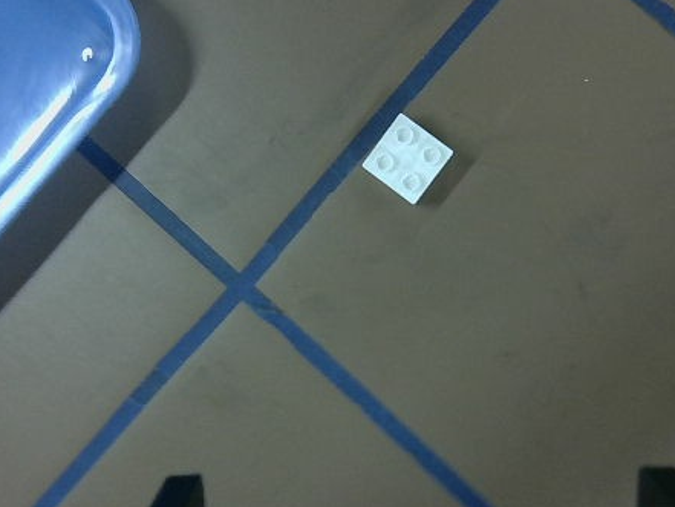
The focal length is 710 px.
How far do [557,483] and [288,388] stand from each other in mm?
144

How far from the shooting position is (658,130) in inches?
13.33

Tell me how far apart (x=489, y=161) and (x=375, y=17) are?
0.092 m

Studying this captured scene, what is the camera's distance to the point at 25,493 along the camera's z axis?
1.303ft

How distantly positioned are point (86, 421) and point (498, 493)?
22.0 centimetres

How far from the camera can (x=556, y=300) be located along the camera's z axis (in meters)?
0.351

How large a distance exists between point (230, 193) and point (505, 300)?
0.151 m

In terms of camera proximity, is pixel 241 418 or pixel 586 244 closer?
pixel 586 244

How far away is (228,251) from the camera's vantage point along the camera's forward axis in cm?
37.3

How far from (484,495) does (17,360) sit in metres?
0.257

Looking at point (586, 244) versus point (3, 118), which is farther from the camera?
point (3, 118)

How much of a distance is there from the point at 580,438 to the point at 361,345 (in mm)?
118

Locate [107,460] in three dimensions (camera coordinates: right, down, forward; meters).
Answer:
(-0.123, 0.110, 0.389)

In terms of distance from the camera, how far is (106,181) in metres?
0.380

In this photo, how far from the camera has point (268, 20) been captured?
364 mm

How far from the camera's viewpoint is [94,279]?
0.384 m

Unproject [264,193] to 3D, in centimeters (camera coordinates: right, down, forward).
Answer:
(-3.8, -3.1, 36.9)

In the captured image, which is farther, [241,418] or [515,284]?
[241,418]

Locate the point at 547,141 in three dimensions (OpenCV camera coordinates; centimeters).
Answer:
(10.4, -5.5, 34.7)

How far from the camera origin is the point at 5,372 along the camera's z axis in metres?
0.395

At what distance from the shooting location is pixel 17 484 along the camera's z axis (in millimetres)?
397
